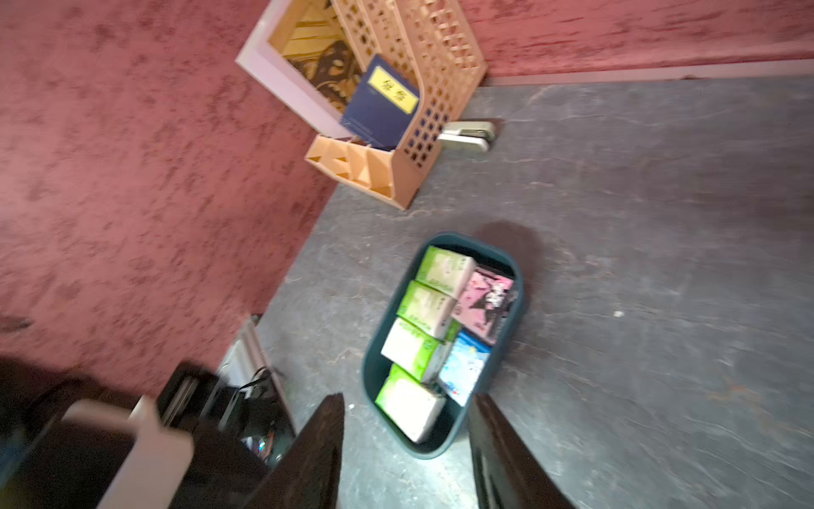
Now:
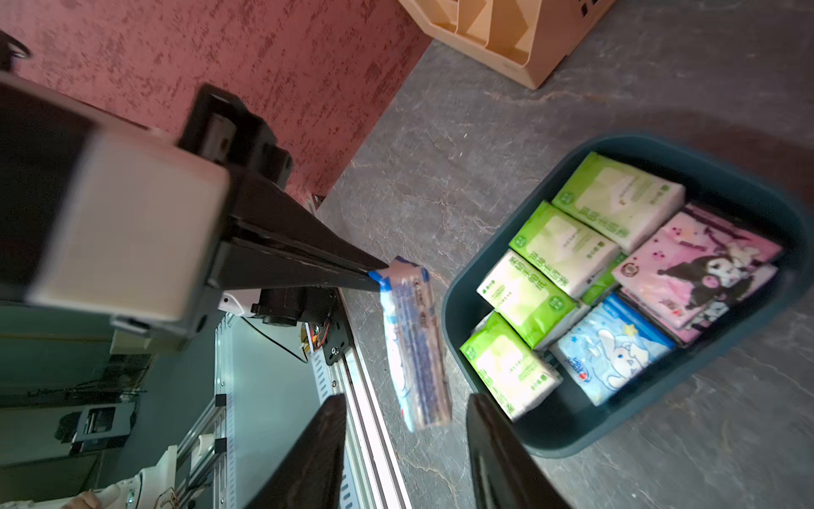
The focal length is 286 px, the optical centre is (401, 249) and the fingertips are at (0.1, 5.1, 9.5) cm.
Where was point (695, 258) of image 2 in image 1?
[482, 295]
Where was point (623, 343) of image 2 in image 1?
[471, 360]
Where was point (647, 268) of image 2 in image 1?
[465, 307]
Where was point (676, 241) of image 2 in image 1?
[474, 288]
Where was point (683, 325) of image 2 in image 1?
[487, 335]
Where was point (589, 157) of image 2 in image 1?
[429, 249]
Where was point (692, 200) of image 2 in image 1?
[478, 264]
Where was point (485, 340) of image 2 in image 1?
[390, 387]
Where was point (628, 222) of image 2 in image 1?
[452, 283]
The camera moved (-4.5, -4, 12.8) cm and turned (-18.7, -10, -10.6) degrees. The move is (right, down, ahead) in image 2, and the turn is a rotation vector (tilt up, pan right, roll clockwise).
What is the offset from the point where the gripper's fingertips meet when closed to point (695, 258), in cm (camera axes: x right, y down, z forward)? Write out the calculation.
Same point in image 1: (482, 295)
Lens distortion: small
Corrected for the turn = (482, 295) rotated by (18.7, 10, 10.6) degrees = (537, 221)
Shift in x = 537 - 695 = -158 px
Pixels from centre = 537 - 401 = 136 px
Depth = (focal length × move right - pixels from centre × move ahead) / shift = (286 × (-4.5) - 136 × 12.8) / (-158) = (-1287 - 1740.8) / (-158) = -3027.8 / (-158) = 19.2 cm
Right of the camera = (x - centre x) × depth / focal length = (695 - 401) × 19.2 / 286 = 19.7 cm
Down from the camera = (y - centre y) × depth / focal length = (258 - 249) × 19.2 / 286 = 0.6 cm
Offset = (right, down, depth) - fingertips = (19.7, 0.6, 19.2) - (0.1, 5.1, 9.5) = (19.6, -4.5, 9.7) cm
Would closing now pinch that exact spot? no
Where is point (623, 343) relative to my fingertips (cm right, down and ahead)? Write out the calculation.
Same point in image 1: (471, 360)
Lens distortion: small
Corrected for the turn = (471, 360) rotated by (18.7, 10, 10.6) degrees = (506, 280)
Shift in x = 506 - 623 = -117 px
Pixels from centre = 506 - 401 = 105 px
Depth = (focal length × move right - pixels from centre × move ahead) / shift = (286 × (-4.5) - 105 × 12.8) / (-117) = (-1287 - 1344) / (-117) = -2631 / (-117) = 22.5 cm
Right of the camera ≈ 17.5 cm
Down from the camera ≈ 7.0 cm
Offset = (right, down, depth) - fingertips = (17.5, 7.0, 22.5) - (0.1, 5.1, 9.5) = (17.4, 1.9, 13.0) cm
Would closing now pinch that exact spot? no
